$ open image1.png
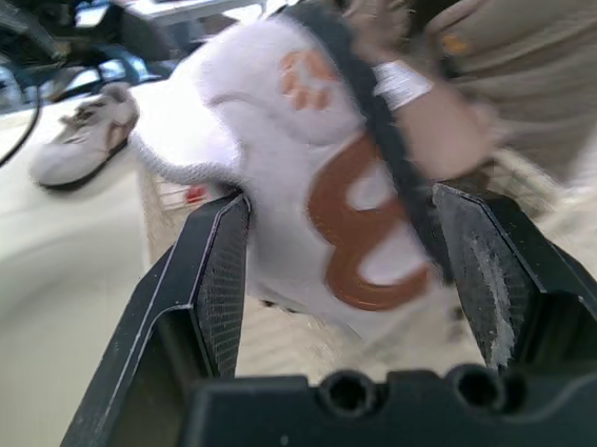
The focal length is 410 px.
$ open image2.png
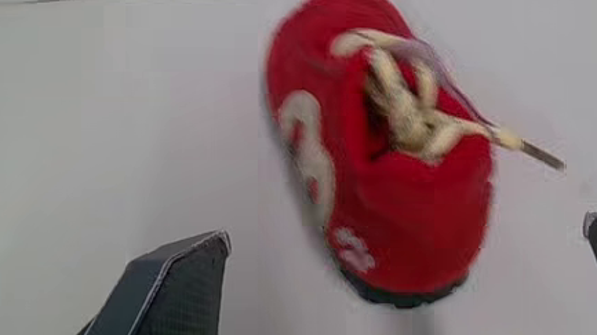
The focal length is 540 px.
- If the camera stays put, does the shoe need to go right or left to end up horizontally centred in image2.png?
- left
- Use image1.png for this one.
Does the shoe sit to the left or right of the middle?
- left
